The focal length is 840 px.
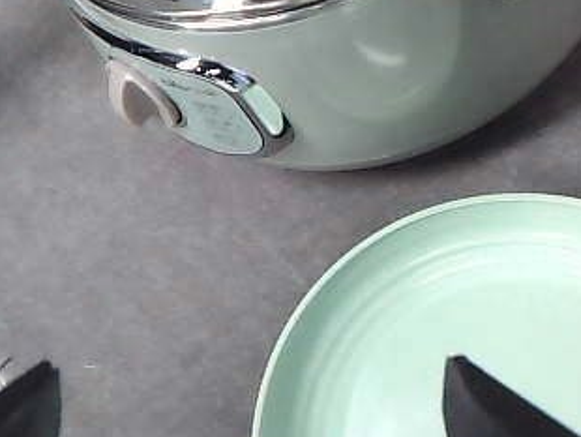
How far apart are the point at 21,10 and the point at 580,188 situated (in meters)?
0.360

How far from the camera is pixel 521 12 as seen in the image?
0.311 meters

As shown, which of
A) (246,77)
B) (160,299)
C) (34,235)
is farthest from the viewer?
(34,235)

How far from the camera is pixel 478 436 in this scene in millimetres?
109

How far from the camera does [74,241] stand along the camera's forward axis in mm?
449

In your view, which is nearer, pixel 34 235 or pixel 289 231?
pixel 289 231

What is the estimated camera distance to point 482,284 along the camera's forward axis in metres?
0.359

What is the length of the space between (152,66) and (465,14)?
0.120 m

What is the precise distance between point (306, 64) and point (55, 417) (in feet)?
0.683

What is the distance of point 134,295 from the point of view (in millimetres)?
423

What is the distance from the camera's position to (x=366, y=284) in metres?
0.367

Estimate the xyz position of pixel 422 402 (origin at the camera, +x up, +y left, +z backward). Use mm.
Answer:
(-74, -53, -351)

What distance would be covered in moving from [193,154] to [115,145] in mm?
51

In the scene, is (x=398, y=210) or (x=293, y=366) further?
(x=398, y=210)

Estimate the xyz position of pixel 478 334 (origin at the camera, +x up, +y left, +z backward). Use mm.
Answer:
(-47, -77, -353)

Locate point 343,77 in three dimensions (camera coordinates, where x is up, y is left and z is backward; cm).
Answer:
(5.2, -2.0, -31.4)

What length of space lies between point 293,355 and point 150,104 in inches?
4.79

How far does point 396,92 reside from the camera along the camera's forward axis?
327mm

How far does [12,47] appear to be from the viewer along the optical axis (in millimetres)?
523

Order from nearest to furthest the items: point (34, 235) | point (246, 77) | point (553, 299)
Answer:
point (246, 77) < point (553, 299) < point (34, 235)

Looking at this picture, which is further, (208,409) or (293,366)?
(208,409)

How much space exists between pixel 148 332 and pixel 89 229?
0.238ft

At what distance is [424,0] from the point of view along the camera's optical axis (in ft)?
0.951
